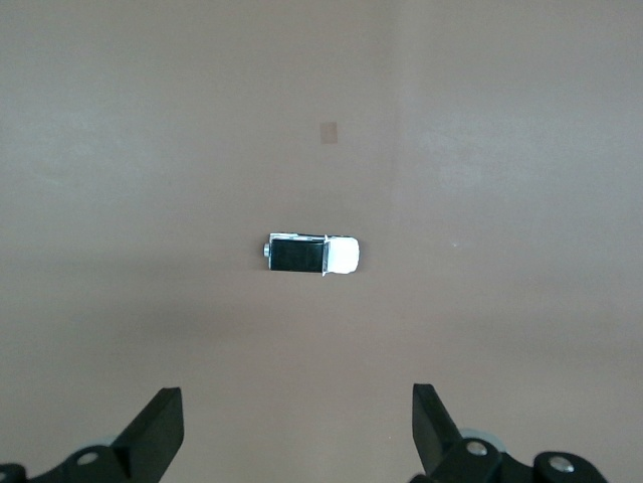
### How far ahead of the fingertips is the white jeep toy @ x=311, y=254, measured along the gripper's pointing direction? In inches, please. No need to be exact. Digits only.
14

